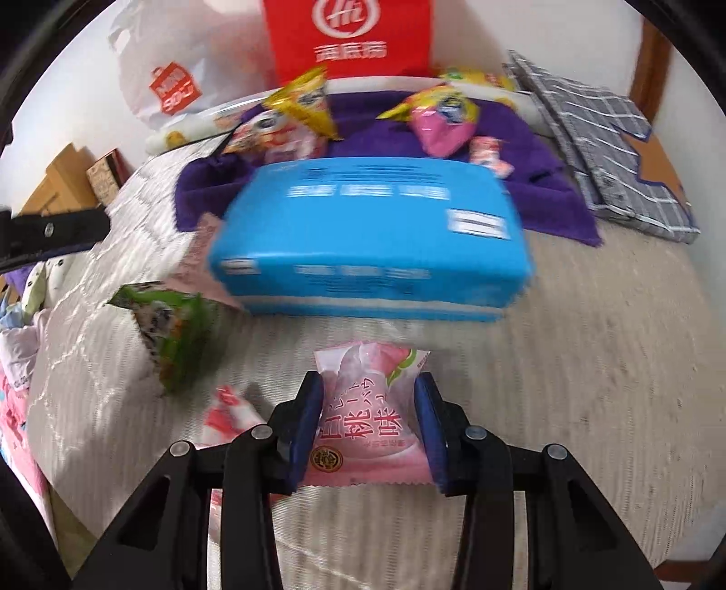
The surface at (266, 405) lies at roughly 14 cm from the camera.
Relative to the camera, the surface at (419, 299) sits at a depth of 14 cm.
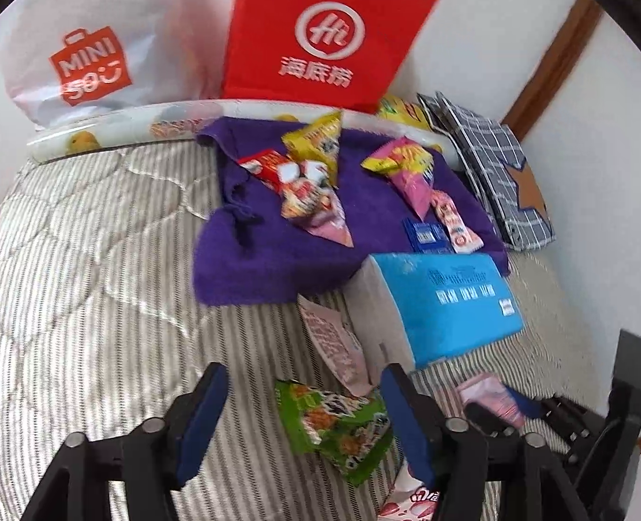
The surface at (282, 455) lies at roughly 16 cm from the camera.
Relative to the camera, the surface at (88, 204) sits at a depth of 22 cm.
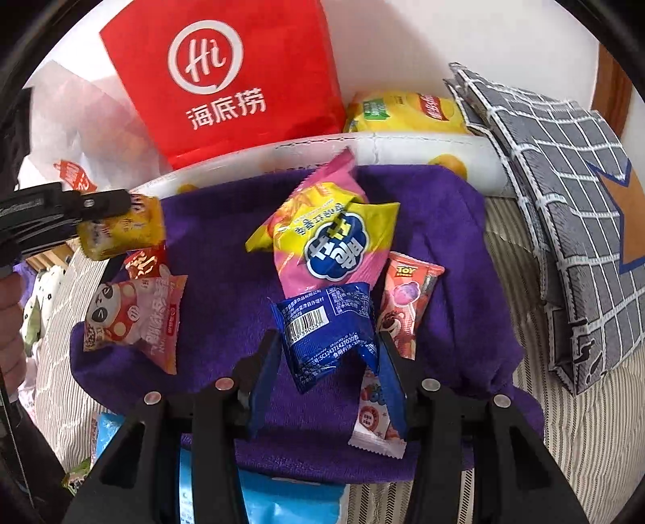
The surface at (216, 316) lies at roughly 17 cm from the camera.
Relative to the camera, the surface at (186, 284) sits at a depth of 19 cm.
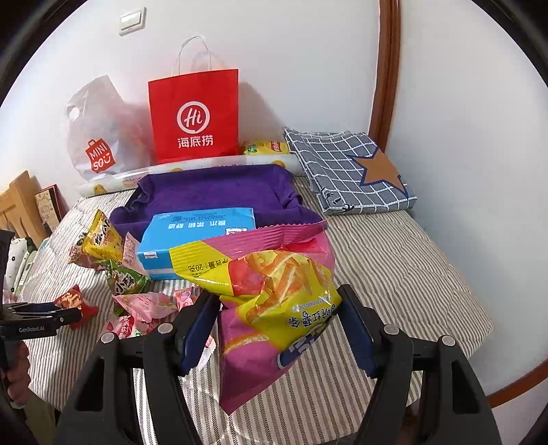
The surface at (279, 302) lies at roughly 8 cm from the camera.
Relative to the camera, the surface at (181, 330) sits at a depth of 7 cm.
